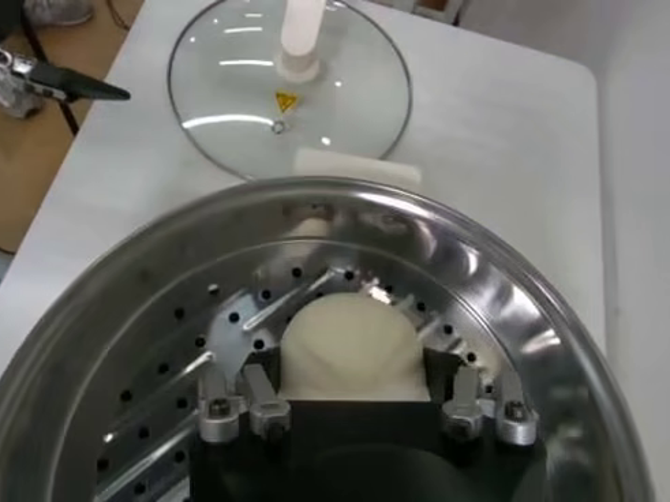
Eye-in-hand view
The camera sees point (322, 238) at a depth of 28.7 cm.
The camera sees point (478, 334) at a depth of 28.4 cm.
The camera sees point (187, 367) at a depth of 27.0 cm.
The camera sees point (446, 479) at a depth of 12.4 cm.
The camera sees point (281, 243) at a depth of 28.9 cm.
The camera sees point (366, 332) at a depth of 23.1 cm.
